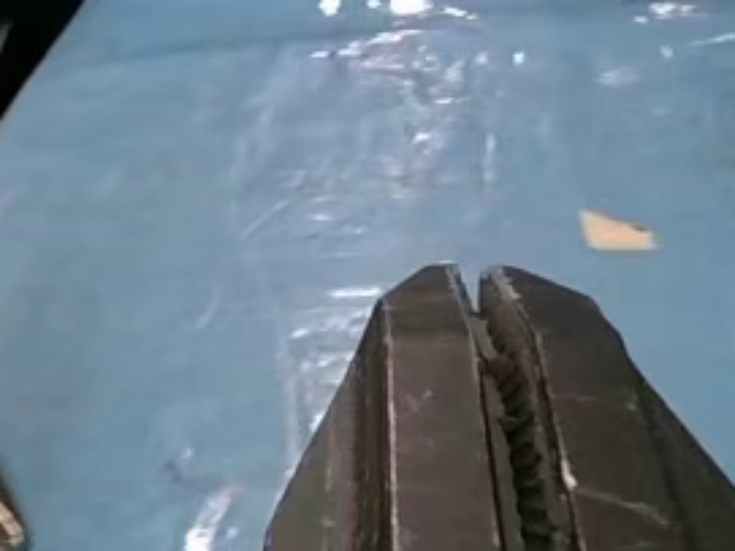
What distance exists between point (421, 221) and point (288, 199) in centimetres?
6.0

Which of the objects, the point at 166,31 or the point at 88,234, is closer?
the point at 88,234

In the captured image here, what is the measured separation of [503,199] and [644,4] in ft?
0.72

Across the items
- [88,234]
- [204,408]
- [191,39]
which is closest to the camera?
[204,408]

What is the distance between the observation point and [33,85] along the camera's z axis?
0.57m

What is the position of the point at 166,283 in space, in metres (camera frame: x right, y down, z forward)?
(-0.076, 0.003, 0.405)

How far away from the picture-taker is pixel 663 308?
1.217ft

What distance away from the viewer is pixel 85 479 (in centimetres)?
32.2

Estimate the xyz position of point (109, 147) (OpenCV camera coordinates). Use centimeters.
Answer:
(-12.2, -6.0, 50.1)

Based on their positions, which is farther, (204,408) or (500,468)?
(204,408)

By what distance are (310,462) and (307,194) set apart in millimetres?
380

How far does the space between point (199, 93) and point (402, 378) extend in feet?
1.58

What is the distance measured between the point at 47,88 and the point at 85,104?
1.44 inches

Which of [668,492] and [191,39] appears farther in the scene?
[191,39]

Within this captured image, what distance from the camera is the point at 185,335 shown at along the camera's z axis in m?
0.38

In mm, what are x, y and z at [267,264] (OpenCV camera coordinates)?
(-38, -4, 411)

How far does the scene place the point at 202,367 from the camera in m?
0.36

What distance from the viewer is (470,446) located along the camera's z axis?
7.3 cm

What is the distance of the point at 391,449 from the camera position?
0.07m

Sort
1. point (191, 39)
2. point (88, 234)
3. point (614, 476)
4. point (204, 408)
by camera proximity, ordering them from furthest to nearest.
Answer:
1. point (191, 39)
2. point (88, 234)
3. point (204, 408)
4. point (614, 476)

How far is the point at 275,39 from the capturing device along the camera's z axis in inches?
23.26

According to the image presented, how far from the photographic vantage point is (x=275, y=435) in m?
0.34
